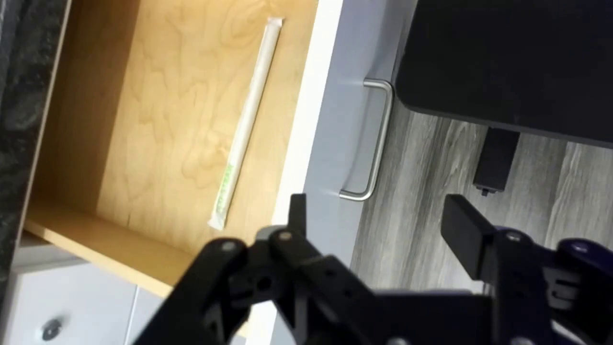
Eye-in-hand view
(1) Tell me how far into the scene the wrapped straw seen at column 246, row 124 sits, measured from the camera. Roughly is fine.
Solution: I'd estimate 39cm.
(2) Could you estimate how far the surface at column 414, row 42 is from the camera? Roughly is fine.
Solution: It's roughly 28cm from the lens.
(3) Is the surface at column 571, row 19 further back in the scene than the surface at column 203, row 296? Answer yes or no.
Solution: yes
